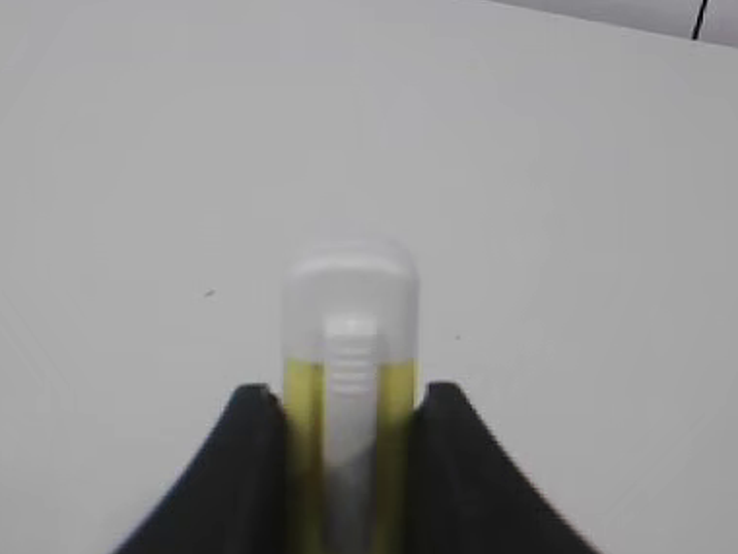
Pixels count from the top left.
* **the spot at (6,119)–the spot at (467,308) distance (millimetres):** 308
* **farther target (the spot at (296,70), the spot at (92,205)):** spot at (296,70)
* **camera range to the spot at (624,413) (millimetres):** 401
